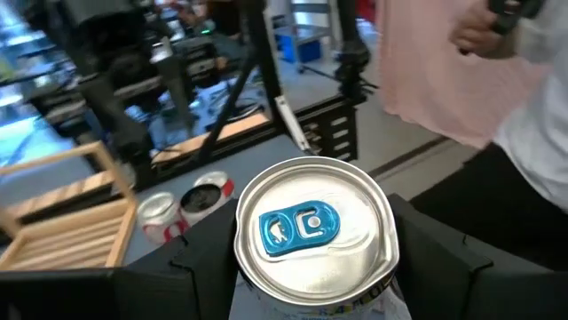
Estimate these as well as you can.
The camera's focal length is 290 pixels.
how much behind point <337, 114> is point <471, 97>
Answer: 939 mm
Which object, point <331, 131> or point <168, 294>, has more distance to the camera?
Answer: Point <331, 131>
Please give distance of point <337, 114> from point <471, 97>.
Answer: 1415 mm
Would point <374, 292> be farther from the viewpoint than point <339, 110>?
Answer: No
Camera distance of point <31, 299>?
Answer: 35 mm
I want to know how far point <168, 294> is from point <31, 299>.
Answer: 21 mm
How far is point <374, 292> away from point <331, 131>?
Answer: 821 mm
